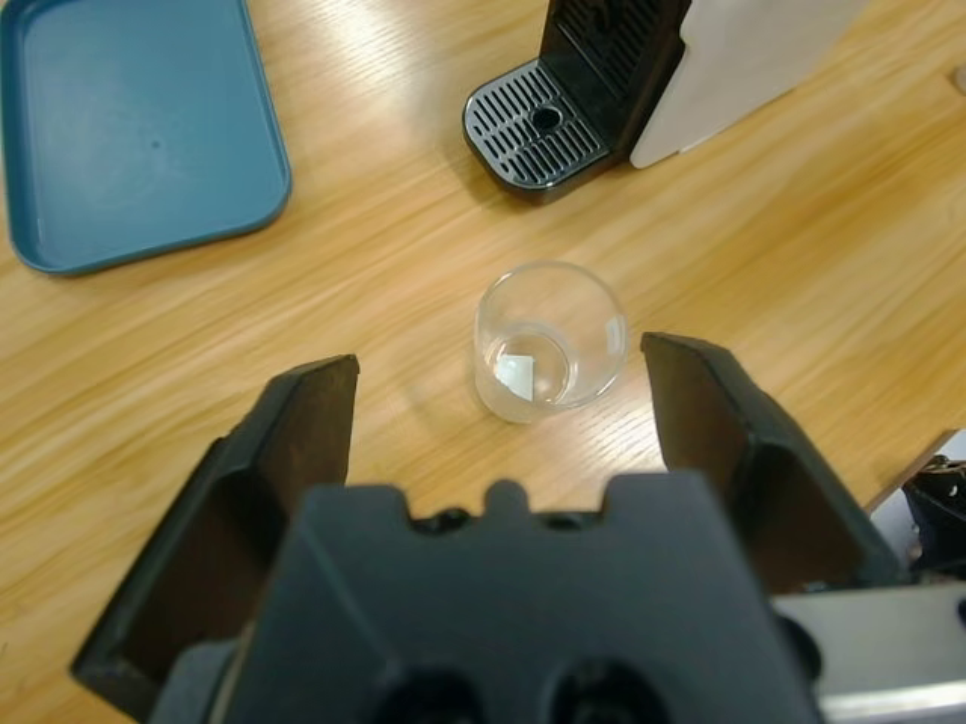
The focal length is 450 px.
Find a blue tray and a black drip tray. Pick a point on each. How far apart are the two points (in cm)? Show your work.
Blue tray: pixel (145, 150), depth ≈ 28.6 cm
Black drip tray: pixel (529, 131), depth ≈ 29.0 cm
Offset across the image ≈ 24.9 cm
Depth offset = 29.0 - 28.6 = 0.4 cm
Straight-line distance = sqrt(offset across the image^2 + depth offset^2) = sqrt(24.9^2 + 0.4^2) = 24.9 cm
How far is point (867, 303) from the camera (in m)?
0.314
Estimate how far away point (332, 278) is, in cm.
28.3
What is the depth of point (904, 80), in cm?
35.7
